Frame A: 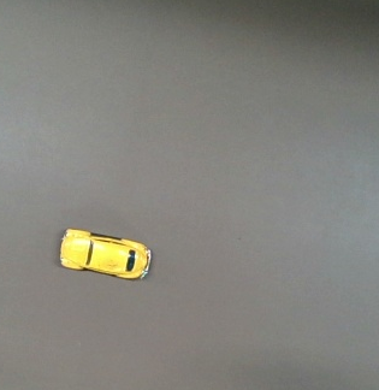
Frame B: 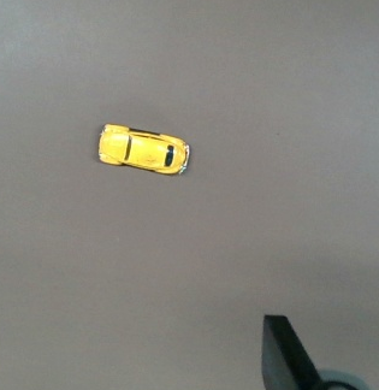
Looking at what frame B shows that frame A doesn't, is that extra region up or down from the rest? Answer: down
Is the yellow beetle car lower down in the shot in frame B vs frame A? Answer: no
